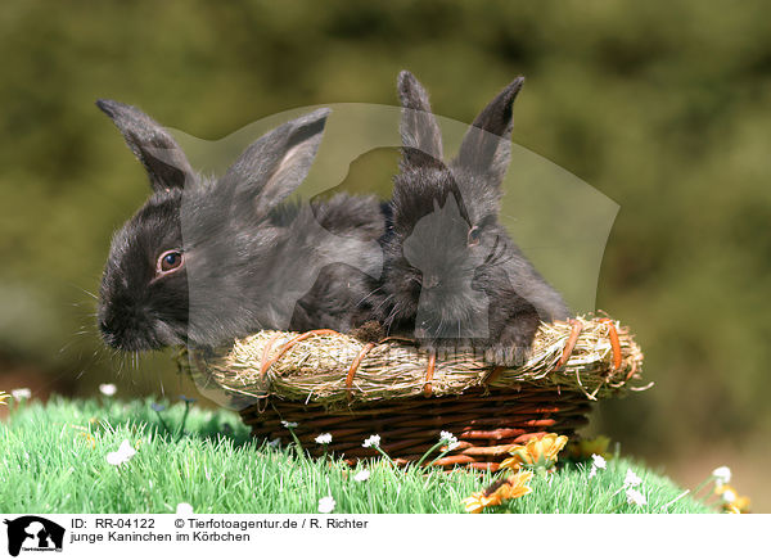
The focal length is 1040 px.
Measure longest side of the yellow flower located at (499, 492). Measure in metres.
Approx. 0.038 metres
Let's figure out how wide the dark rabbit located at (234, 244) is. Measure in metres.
Approx. 0.112 metres
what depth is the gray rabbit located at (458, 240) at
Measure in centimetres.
Approx. 60.9 centimetres
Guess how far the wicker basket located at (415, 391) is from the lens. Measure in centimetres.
Approx. 58.7 centimetres
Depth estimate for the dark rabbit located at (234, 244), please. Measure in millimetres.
Approx. 654 millimetres
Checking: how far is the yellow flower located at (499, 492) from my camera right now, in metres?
Approx. 0.534 metres
